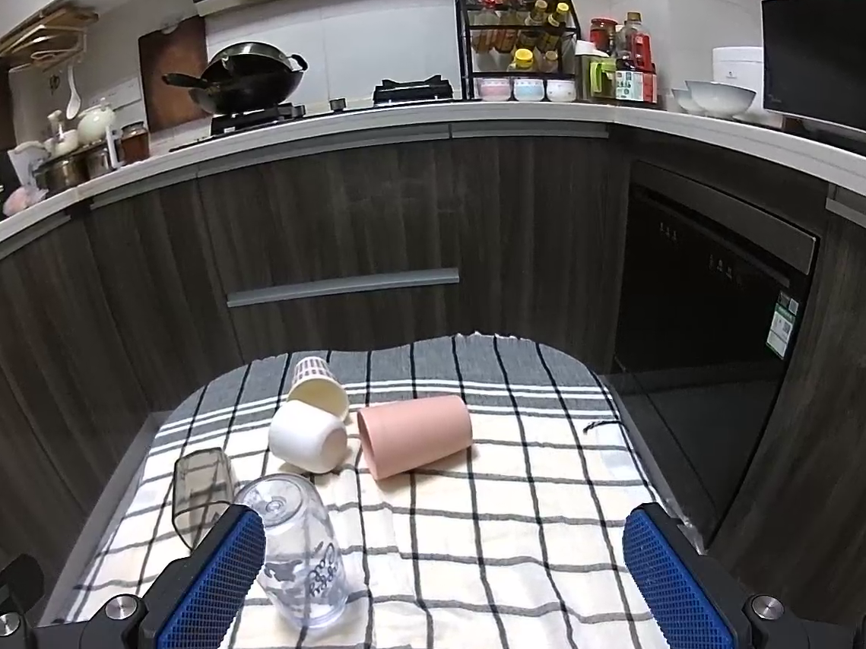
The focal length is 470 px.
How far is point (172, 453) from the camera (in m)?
0.510
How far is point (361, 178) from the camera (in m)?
0.938
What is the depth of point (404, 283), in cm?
108.1
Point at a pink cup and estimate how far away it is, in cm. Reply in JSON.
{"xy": [408, 434], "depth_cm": 43.9}
